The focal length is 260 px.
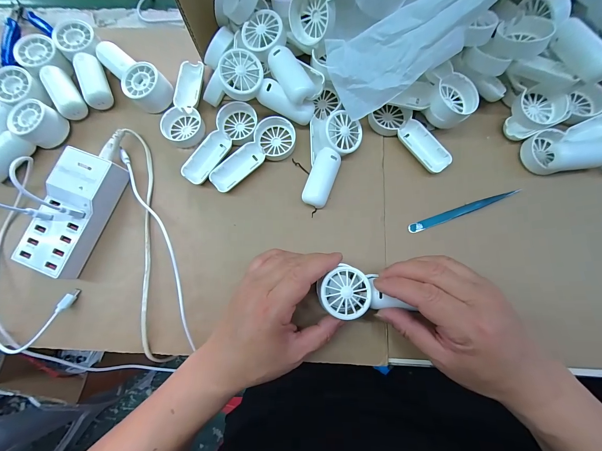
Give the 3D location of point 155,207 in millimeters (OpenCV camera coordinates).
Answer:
(-169, -21, 304)

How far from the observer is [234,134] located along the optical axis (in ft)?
1.05

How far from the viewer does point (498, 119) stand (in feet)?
1.02

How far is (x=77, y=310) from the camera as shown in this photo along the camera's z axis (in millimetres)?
288

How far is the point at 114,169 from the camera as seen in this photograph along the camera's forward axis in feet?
0.95

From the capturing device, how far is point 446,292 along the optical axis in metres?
0.21

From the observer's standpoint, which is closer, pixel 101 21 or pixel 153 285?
pixel 153 285

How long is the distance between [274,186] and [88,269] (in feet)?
0.76

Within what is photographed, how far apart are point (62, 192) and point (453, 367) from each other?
0.42 metres

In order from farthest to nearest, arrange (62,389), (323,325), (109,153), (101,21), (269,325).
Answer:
(62,389) > (101,21) > (109,153) > (323,325) > (269,325)

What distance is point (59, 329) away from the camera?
27.7 centimetres

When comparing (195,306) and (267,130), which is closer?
(195,306)

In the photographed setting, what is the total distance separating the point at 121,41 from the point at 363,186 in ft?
1.28

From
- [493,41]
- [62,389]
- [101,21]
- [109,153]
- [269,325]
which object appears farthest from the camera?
[62,389]

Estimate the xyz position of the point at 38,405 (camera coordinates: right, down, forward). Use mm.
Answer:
(-628, 431, 627)

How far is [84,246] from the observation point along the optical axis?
288 mm

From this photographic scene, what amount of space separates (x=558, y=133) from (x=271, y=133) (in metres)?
0.33

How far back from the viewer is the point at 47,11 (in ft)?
1.24

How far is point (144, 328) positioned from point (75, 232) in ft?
0.42

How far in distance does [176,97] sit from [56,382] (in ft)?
2.82

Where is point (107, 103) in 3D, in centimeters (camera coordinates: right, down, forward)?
(-24.2, -15.2, 32.6)

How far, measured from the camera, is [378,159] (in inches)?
12.31

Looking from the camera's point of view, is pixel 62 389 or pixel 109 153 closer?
pixel 109 153
